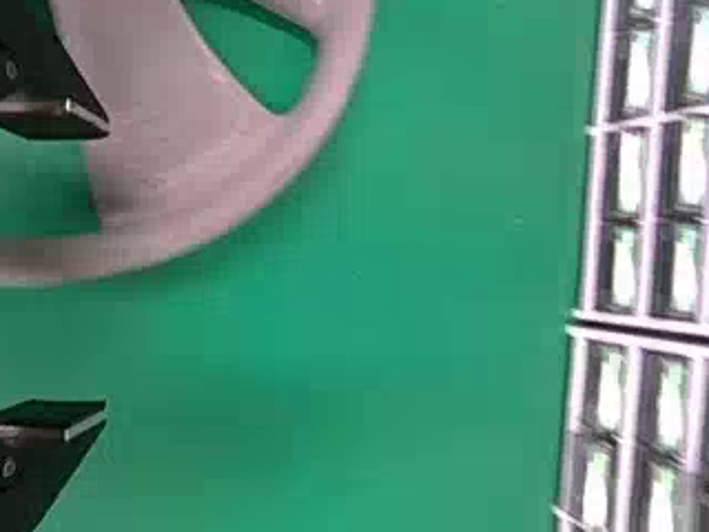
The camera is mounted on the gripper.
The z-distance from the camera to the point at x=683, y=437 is 35.7cm.
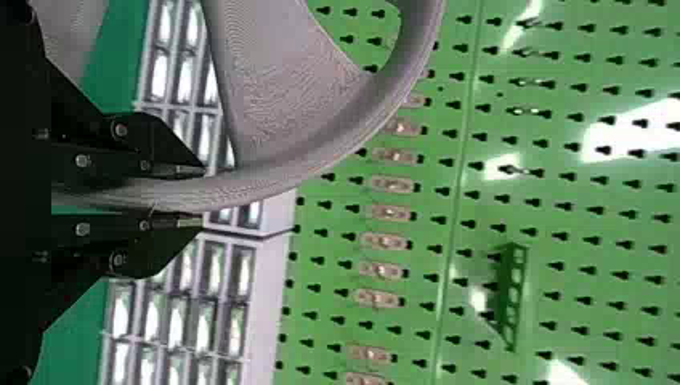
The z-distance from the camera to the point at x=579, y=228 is 56.2cm.
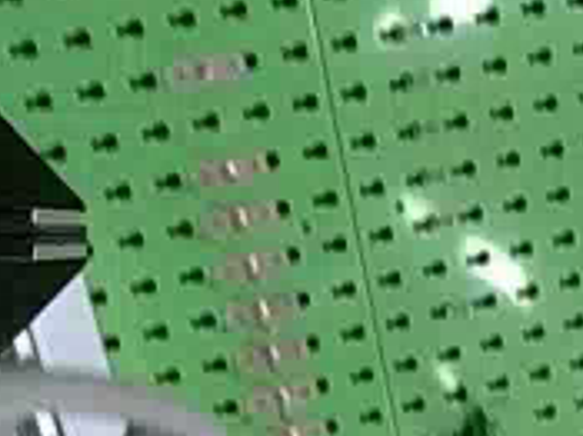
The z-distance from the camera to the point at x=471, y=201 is 74.6cm.
